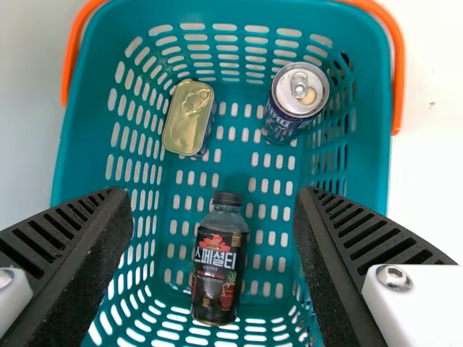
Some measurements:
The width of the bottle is 6.2 cm.
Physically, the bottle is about 16.0 cm in length.
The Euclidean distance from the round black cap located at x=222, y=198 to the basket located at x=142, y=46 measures 19.8 cm.
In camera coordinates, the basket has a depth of 30.2 cm.
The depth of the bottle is 34.5 cm.
